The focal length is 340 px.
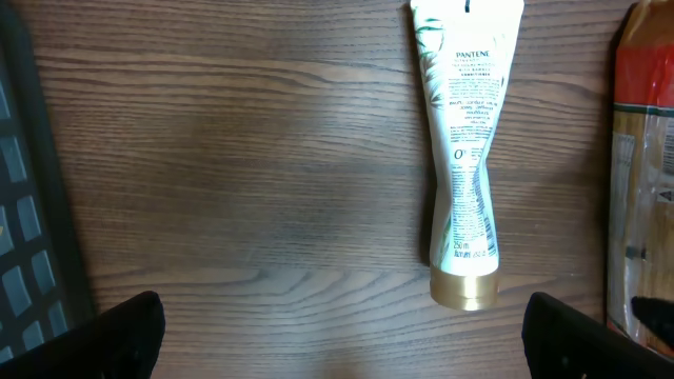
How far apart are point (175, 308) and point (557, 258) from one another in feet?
1.06

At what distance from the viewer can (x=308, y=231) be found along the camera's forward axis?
0.894 ft

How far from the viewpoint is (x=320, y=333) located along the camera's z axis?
29.5 cm

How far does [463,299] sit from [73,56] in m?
0.32

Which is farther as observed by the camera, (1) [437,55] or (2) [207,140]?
(2) [207,140]

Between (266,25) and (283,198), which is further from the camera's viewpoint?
(283,198)

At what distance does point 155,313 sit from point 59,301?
223 mm

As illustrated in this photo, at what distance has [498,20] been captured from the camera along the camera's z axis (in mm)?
218

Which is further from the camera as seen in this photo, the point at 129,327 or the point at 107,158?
the point at 107,158

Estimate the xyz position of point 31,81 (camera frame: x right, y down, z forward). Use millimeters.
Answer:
(-212, -75, 234)

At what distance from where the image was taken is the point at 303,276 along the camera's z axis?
282 millimetres

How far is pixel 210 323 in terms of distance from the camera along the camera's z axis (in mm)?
289

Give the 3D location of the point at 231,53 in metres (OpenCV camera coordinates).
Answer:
(-0.075, -0.097, 0.239)

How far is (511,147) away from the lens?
263 millimetres

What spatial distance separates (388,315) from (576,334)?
0.774 feet

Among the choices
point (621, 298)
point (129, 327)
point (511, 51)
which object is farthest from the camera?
point (621, 298)

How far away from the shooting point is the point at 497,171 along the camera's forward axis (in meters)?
0.27

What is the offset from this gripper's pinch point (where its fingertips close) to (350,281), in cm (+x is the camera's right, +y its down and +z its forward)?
(1.1, 4.2, 18.9)

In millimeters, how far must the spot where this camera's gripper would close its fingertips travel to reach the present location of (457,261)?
163

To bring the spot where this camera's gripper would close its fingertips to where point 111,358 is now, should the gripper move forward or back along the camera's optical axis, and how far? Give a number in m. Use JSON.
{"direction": "back", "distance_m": 0.020}

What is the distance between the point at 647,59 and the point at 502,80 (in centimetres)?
10.0

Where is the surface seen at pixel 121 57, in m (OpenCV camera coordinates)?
(-0.152, -0.093, 0.237)

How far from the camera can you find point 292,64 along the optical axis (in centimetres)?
24.3

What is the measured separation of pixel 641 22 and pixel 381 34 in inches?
6.88

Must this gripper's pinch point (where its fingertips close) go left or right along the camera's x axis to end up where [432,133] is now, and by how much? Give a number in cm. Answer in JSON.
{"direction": "right", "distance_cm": 6.6}

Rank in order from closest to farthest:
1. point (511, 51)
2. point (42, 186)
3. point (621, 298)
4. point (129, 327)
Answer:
1. point (129, 327)
2. point (511, 51)
3. point (42, 186)
4. point (621, 298)

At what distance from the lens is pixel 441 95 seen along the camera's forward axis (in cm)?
22.7
